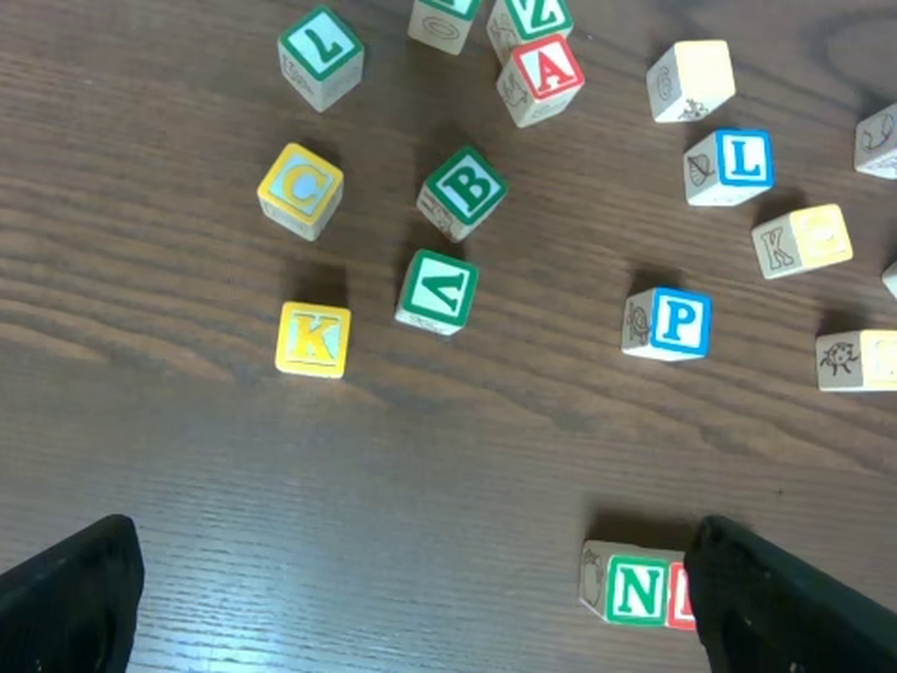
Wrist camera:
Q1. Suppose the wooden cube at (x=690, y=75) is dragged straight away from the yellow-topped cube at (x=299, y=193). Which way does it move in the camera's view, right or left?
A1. Right

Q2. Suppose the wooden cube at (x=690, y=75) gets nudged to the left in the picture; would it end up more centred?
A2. Yes

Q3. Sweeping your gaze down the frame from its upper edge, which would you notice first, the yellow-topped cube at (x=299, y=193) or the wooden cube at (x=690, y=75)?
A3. The wooden cube

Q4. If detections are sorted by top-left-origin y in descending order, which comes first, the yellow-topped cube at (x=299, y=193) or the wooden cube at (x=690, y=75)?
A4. The yellow-topped cube

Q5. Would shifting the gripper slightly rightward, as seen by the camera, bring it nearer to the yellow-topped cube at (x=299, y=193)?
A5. No

